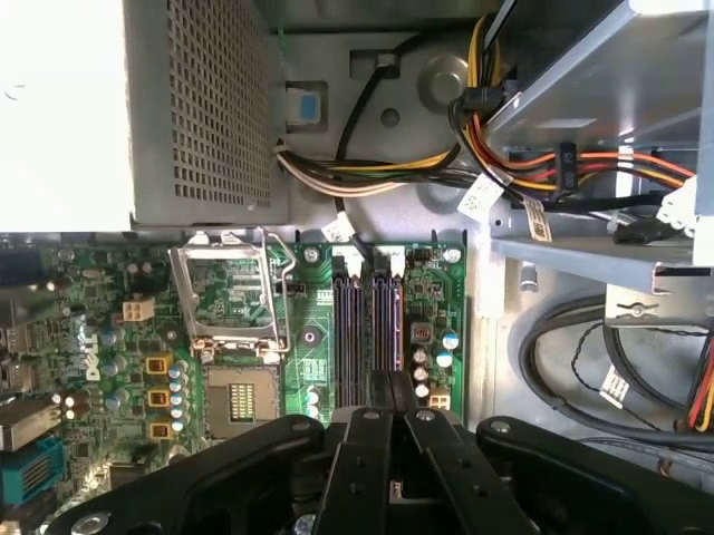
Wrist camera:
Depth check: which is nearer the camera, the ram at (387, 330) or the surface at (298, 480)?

the surface at (298, 480)

